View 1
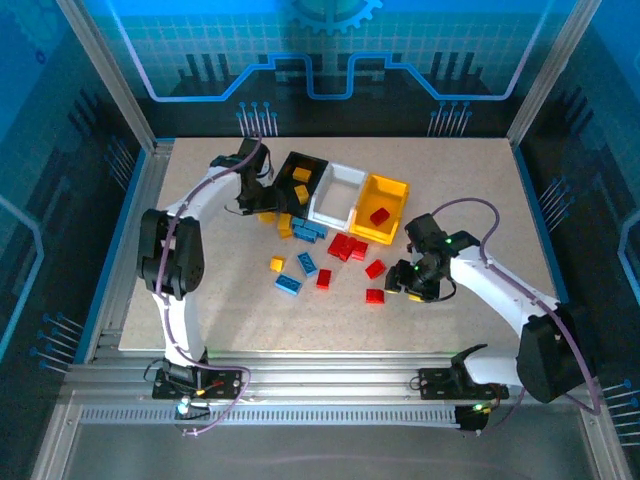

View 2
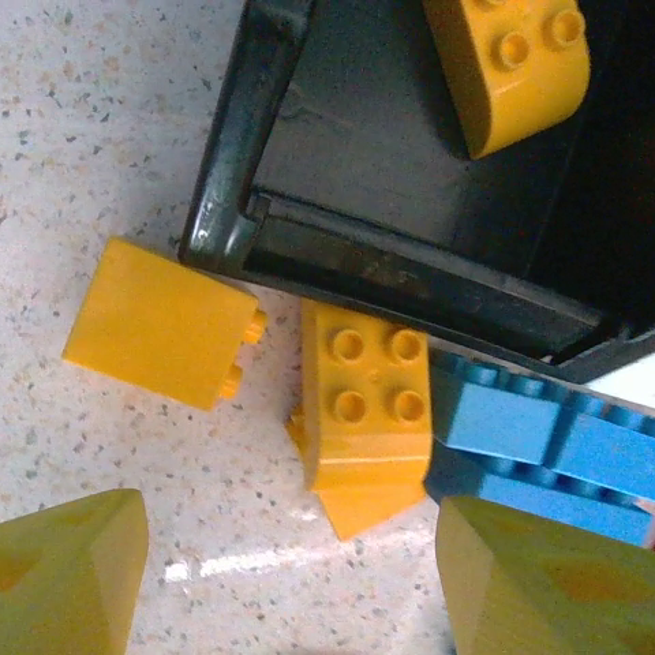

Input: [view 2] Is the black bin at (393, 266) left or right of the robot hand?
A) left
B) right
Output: B
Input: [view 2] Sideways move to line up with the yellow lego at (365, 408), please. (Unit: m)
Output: 0.019 meters right
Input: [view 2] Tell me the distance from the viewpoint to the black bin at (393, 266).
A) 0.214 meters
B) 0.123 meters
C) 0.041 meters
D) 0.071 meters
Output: B
